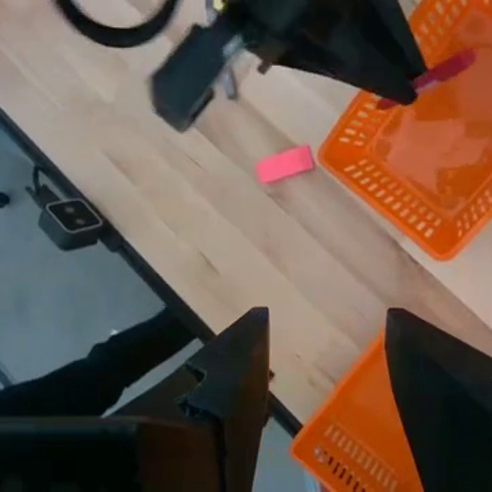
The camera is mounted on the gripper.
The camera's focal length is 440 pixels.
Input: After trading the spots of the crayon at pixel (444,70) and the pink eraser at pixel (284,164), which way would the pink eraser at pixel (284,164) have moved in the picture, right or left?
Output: right
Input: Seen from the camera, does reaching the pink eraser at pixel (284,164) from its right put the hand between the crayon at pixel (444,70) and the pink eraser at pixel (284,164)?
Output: yes
